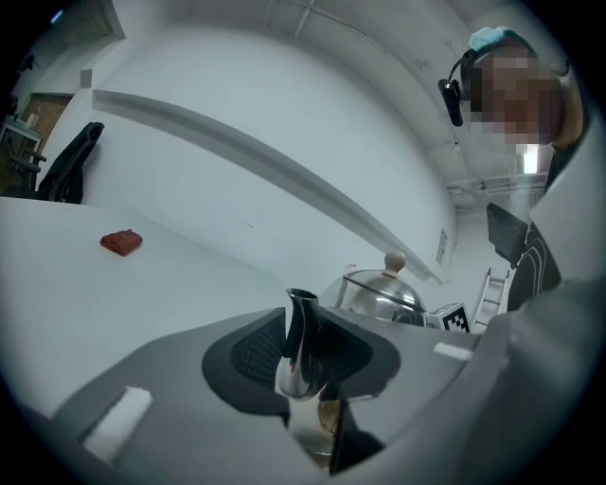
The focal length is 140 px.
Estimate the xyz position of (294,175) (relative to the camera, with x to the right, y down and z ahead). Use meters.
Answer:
(-0.062, -0.470, 0.964)

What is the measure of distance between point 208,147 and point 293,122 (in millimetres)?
592

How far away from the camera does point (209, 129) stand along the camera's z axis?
2.336 feet

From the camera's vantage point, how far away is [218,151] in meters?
0.777

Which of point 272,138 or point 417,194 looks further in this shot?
point 417,194

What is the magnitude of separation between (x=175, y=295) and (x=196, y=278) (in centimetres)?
13.3

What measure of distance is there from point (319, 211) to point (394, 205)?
0.773m

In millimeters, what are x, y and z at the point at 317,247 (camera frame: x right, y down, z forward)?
(116, 48, 1105)

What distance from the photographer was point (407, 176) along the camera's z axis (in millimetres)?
1291

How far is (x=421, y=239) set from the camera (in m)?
1.477

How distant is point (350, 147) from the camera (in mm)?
986

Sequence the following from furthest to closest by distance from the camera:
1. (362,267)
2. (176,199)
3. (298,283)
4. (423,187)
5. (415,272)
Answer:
(415,272), (423,187), (362,267), (298,283), (176,199)

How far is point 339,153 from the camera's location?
37.40 inches

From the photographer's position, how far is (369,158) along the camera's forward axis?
106.5 centimetres

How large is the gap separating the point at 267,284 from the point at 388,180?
4.433ft

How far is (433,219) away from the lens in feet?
5.228

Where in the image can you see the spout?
(299,332)

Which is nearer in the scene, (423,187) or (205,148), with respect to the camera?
(205,148)
